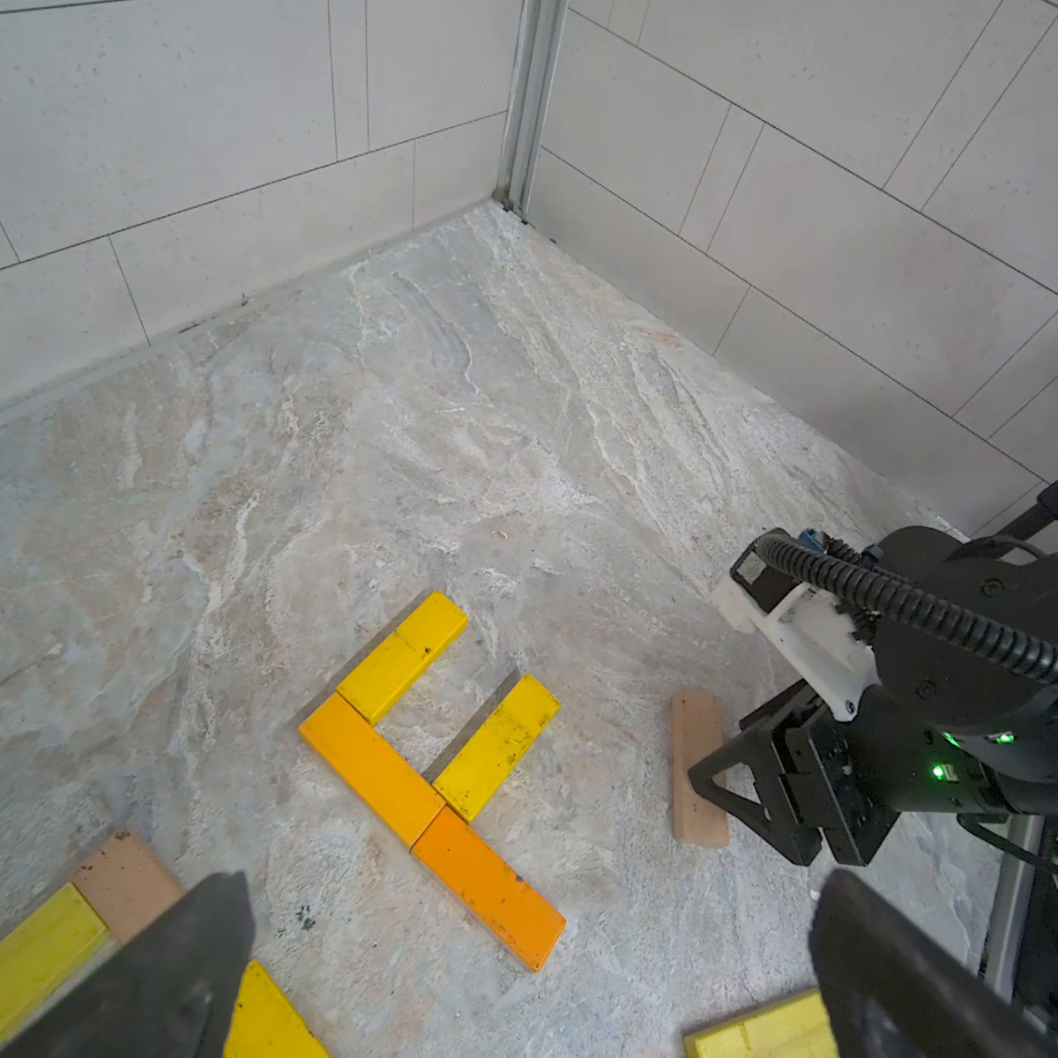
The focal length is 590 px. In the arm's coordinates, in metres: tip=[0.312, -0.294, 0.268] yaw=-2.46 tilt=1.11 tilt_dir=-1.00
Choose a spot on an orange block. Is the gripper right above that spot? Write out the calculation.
Orange block: pixel (452, 850)
Where the gripper would land: (429, 974)
Error right in the image ≈ 0.007 m
Error up in the image ≈ 0.051 m
Image right, in the arm's axes = (cos(yaw), sin(yaw)) = (cos(-2.46), sin(-2.46)) = (-0.777, -0.630)
Image up, in the arm's axes = (-sin(yaw), cos(yaw)) = (0.630, -0.777)
Move = error right × image right + error up × image up = 0.007 × (-0.777, -0.630) + 0.051 × (0.630, -0.777) = (0.027, -0.044) m
Target = tip + move = (0.312, -0.294) + (0.027, -0.044) = (0.339, -0.338) m
Length of the move = √(0.027² + (-0.044)²) = 0.052 m
Lined up (within 0.02 m)? 0.052 ≥ 0.02, so no
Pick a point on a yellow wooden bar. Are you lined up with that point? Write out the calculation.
Yellow wooden bar: pixel (435, 626)
Where the gripper would land: (429, 974)
Error right in the image ≈ -0.015 m
Error up in the image ≈ 0.173 m
Image right, in the arm's axes = (cos(yaw), sin(yaw)) = (cos(-2.46), sin(-2.46)) = (-0.777, -0.630)
Image up, in the arm's axes = (-sin(yaw), cos(yaw)) = (0.630, -0.777)
Move = error right × image right + error up × image up = -0.015 × (-0.777, -0.630) + 0.173 × (0.630, -0.777) = (0.121, -0.125) m
Target = tip + move = (0.312, -0.294) + (0.121, -0.125) = (0.433, -0.419) m
Length of the move = √(0.121² + (-0.125)²) = 0.174 m
Lined up (within 0.02 m)? 0.174 ≥ 0.02, so no
